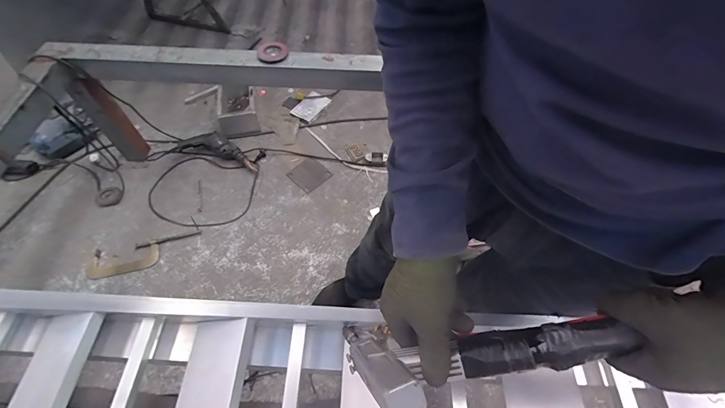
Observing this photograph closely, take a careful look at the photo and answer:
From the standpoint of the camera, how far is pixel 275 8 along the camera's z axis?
2.06 meters

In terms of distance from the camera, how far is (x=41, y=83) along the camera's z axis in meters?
1.00

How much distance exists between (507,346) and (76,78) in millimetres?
1390

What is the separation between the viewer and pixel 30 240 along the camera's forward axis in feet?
4.10

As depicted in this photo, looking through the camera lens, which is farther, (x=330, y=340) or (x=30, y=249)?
(x=30, y=249)

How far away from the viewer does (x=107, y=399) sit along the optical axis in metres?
1.01

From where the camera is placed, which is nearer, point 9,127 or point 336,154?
point 9,127

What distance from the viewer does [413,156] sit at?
0.35m

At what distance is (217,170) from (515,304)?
1.25 meters

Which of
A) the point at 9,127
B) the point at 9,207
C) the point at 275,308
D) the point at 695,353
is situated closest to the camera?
the point at 695,353

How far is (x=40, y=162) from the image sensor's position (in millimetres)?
1424

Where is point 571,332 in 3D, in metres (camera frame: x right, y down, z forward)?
(0.204, 0.125, 0.340)

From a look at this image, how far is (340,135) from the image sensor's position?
5.084 ft

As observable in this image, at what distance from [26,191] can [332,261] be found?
1275 millimetres

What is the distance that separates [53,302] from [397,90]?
0.63m

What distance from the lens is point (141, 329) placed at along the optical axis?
1.798 ft

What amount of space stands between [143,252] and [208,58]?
710mm

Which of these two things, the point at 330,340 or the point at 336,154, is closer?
the point at 330,340

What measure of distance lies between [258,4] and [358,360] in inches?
88.03

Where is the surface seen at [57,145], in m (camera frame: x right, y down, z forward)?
(-1.254, -0.240, 1.438)

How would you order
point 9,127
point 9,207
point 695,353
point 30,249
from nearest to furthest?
point 695,353, point 9,127, point 30,249, point 9,207

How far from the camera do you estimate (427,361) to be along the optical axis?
1.167ft

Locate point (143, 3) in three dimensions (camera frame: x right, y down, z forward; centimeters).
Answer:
(-124.2, -113.7, 198.3)
